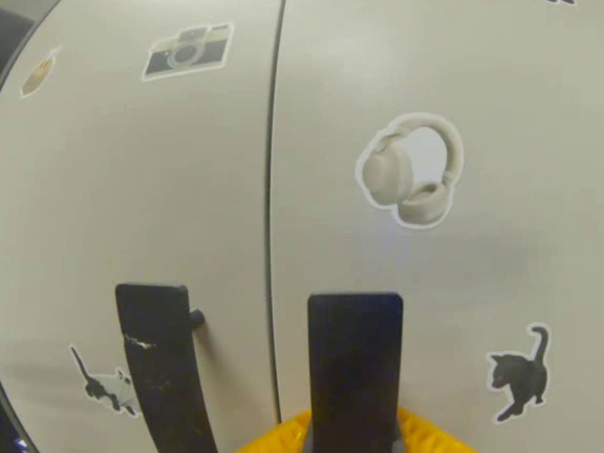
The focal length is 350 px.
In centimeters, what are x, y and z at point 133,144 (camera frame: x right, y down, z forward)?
(-8.0, -4.6, 14.1)

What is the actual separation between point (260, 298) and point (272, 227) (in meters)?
0.032

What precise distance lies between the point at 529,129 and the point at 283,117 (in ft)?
0.343

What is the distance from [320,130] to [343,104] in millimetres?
16

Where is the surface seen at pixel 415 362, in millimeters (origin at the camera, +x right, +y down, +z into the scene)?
(44, 61, 117)

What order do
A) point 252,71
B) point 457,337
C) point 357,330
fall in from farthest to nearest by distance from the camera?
point 252,71, point 457,337, point 357,330

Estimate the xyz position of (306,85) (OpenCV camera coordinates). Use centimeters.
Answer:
(0.0, -6.8, 13.1)

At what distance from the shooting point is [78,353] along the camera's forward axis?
0.139 metres

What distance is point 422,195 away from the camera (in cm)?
12.1

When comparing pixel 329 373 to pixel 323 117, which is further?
pixel 323 117

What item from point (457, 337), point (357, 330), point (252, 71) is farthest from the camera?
point (252, 71)

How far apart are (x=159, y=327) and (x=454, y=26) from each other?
0.191 metres

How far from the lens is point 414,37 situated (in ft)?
0.415

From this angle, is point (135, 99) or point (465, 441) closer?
point (465, 441)

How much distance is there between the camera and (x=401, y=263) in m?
0.121

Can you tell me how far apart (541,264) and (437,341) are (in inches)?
2.27

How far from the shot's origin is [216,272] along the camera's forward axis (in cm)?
13.2

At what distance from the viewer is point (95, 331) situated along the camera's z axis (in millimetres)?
138

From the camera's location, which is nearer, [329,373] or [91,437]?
[329,373]

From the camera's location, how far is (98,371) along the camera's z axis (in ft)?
0.450

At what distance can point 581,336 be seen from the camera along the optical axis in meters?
0.106

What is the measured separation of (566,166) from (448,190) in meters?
0.062

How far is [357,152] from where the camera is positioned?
0.126 metres
